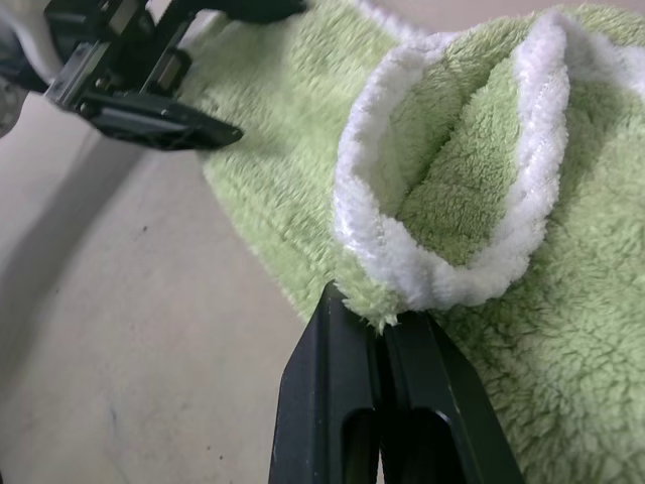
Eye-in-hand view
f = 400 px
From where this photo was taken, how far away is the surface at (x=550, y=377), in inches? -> 2.9 inches
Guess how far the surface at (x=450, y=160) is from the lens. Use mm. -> 98 millimetres
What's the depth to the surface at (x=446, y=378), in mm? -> 62 millimetres
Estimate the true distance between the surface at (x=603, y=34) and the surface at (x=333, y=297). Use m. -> 0.099 metres
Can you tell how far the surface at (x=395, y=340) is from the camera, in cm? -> 6.4 centimetres
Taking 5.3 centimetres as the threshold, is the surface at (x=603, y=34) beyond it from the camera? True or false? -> True
